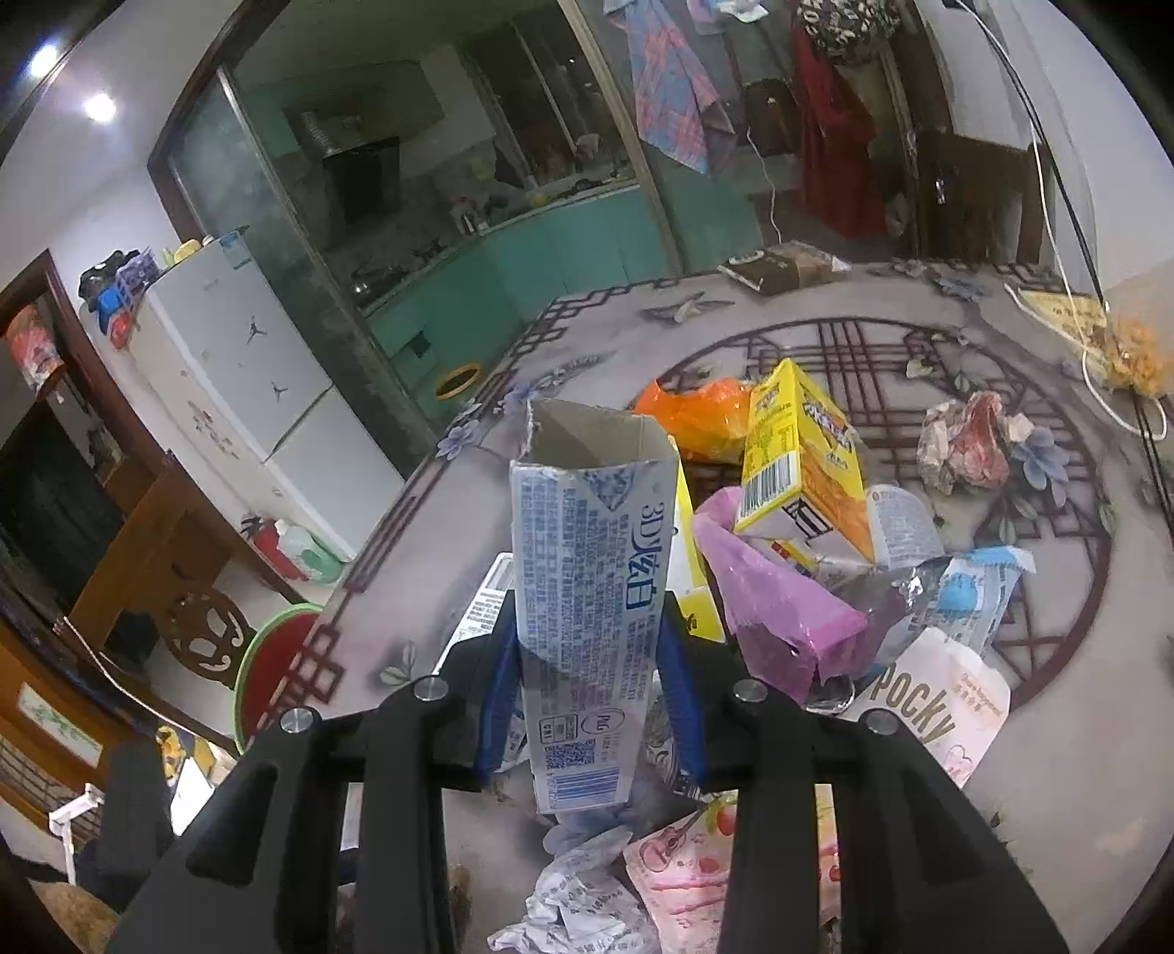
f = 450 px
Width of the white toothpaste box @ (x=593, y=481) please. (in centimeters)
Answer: 3.4 cm.
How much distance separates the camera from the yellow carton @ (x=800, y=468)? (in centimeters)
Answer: 15.9 cm.
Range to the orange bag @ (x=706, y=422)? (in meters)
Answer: 0.281 m.
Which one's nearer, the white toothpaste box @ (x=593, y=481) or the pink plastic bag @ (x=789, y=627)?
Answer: The white toothpaste box.
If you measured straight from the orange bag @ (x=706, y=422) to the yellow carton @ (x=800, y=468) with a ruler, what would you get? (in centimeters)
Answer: 12.7 cm.
